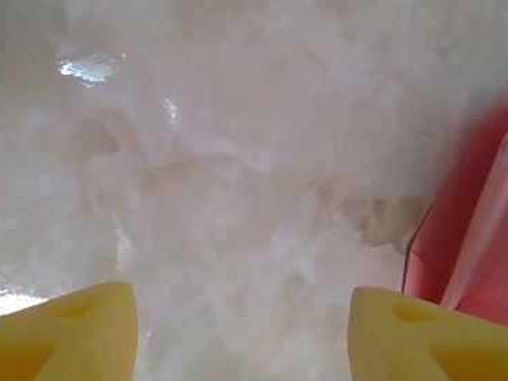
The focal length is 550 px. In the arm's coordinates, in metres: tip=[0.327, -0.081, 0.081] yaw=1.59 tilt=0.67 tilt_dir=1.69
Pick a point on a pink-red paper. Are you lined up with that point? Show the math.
Pink-red paper: pixel (492, 245)
Spot straight below the gripper: (85, 164)
Gap right in the picture: about 0.180 m
Gap up in the picture: about -0.088 m
Picture right, in the arm's axes = (cos(yaw), sin(yaw)) = (cos(1.59), sin(1.59)) = (-0.019, 1.000)
Picture up, in the arm's axes = (-sin(yaw), cos(yaw)) = (-1.000, -0.019)
Move = gap right * picture right + gap up * picture up = 0.180 * (-0.019, 1.000) + (-0.088) * (-1.000, -0.019) = (0.085, 0.182) m
Target = tip + move = (0.327, -0.081) + (0.085, 0.182) = (0.412, 0.101) m
Distance to move = sqrt(0.085^2 + 0.182^2) = 0.201 m
Lined up (within 0.02 m)? 0.201 >= 0.02, so no
